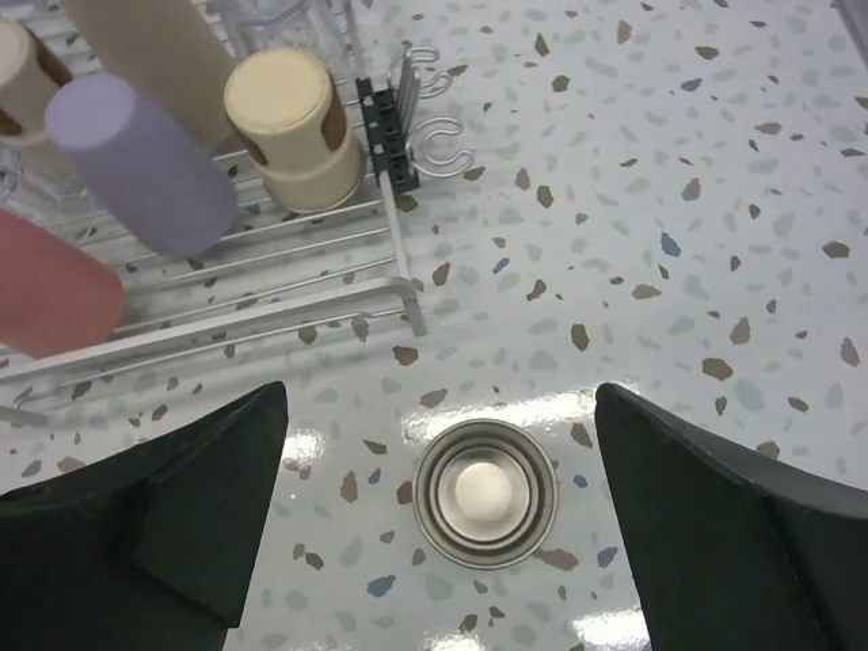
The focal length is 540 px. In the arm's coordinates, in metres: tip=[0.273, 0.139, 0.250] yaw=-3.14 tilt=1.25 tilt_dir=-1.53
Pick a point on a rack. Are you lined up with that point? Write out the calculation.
Rack: at (290, 271)
Spot straight below the gripper: (480, 482)
Gap right in the picture: about -0.145 m
Gap up in the picture: about 0.160 m
Picture right, in the arm's axes = (cos(yaw), sin(yaw)) = (cos(-3.14), sin(-3.14)) = (-1.000, -0.002)
Picture up, in the arm's axes = (-sin(yaw), cos(yaw)) = (0.002, -1.000)
Move = gap right * picture right + gap up * picture up = -0.145 * (-1.000, -0.002) + 0.160 * (0.002, -1.000) = (0.145, -0.160) m
Target = tip + move = (0.273, 0.139) + (0.145, -0.160) = (0.418, -0.021) m
Distance to move = sqrt(0.145^2 + (-0.160)^2) = 0.216 m
Lined up (within 0.02 m)? 0.216 >= 0.02, so no
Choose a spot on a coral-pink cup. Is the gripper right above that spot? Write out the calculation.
Coral-pink cup: at (61, 297)
Spot straight below the gripper: (480, 482)
Gap right in the picture: about -0.247 m
Gap up in the picture: about 0.098 m
Picture right, in the arm's axes = (cos(yaw), sin(yaw)) = (cos(-3.14), sin(-3.14)) = (-1.000, -0.002)
Picture up, in the arm's axes = (-sin(yaw), cos(yaw)) = (0.002, -1.000)
Move = gap right * picture right + gap up * picture up = -0.247 * (-1.000, -0.002) + 0.098 * (0.002, -1.000) = (0.247, -0.098) m
Target = tip + move = (0.273, 0.139) + (0.247, -0.098) = (0.520, 0.041) m
Distance to move = sqrt(0.247^2 + (-0.098)^2) = 0.266 m
Lined up (within 0.02 m)? 0.266 >= 0.02, so no
